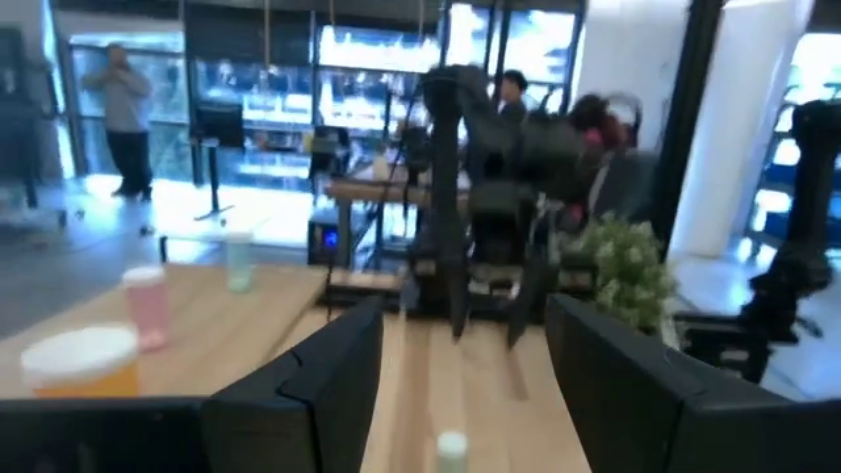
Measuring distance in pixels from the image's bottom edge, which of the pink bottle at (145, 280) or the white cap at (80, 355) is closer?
The white cap.
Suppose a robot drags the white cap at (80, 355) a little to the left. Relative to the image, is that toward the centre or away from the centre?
Away from the centre.
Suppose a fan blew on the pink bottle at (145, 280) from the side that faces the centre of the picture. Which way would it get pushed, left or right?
Left.
